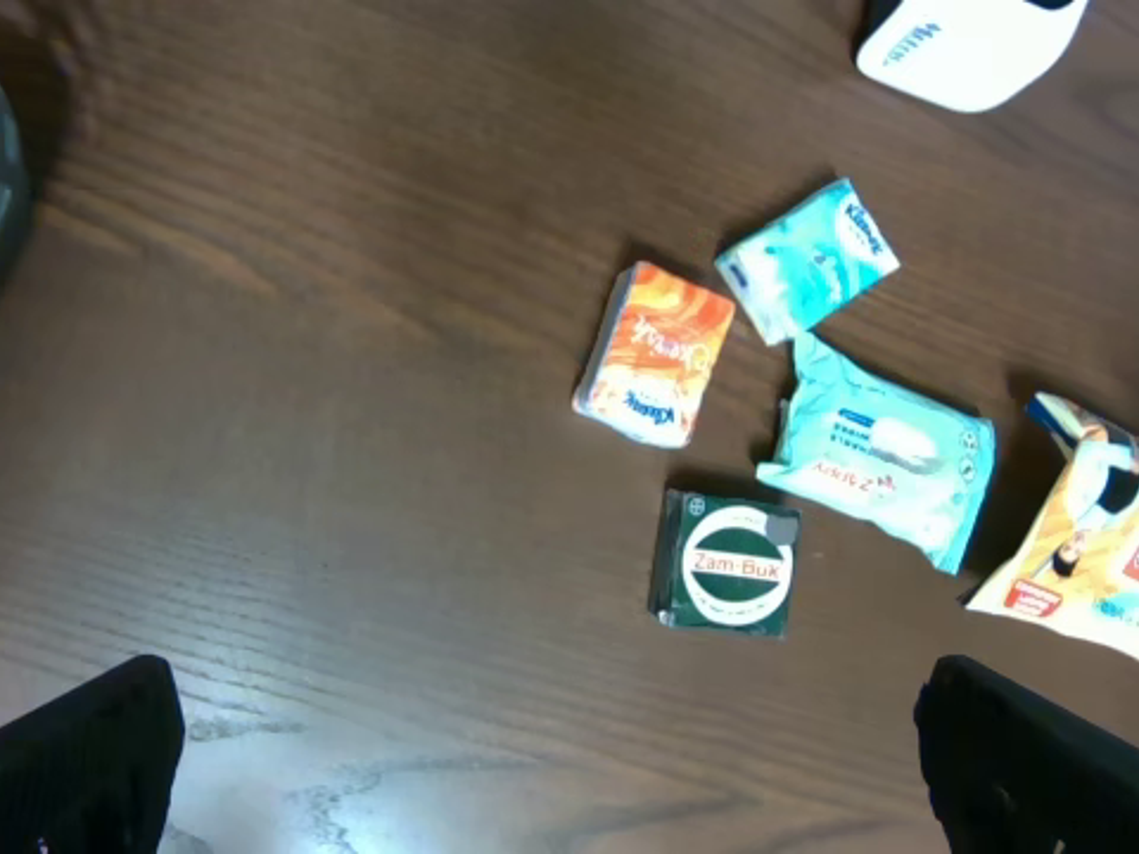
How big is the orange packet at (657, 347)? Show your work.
True size ~ 7.4 cm
Opposite edges: (626, 431), (682, 280)
Size in pixels = sqrt((682 - 626)**2 + (431 - 280)**2) = 161 px
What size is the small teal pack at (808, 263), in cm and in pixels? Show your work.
True size ~ 7.6 cm
Opposite edges: (744, 305), (873, 222)
Size in pixels = sqrt((873 - 744)**2 + (305 - 222)**2) = 153 px
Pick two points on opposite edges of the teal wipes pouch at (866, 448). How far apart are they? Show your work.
True size ~ 11.2 cm
Opposite edges: (784, 409), (980, 503)
Size in pixels = sqrt((980 - 784)**2 + (503 - 409)**2) = 217 px
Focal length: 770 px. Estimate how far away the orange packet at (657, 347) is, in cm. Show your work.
Distance = focal length * true size / size in pixels = 770 * 7.4 / 161 = 35.4 cm
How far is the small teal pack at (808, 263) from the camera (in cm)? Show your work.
Distance = focal length * true size / size in pixels = 770 * 7.6 / 153 = 38.2 cm
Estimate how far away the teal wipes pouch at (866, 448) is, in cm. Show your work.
Distance = focal length * true size / size in pixels = 770 * 11.2 / 217 = 39.7 cm
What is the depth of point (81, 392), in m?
0.323
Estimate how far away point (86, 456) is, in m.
0.323
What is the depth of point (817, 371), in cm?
37.5
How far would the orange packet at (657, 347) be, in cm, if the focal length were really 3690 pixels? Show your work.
Distance = focal length * true size / size in pixels = 3690 * 7.4 / 161 = 169.6 cm
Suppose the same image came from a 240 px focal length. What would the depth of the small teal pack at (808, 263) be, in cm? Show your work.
Distance = focal length * true size / size in pixels = 240 * 7.6 / 153 = 11.9 cm
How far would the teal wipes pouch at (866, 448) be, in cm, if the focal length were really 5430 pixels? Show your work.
Distance = focal length * true size / size in pixels = 5430 * 11.2 / 217 = 280.3 cm
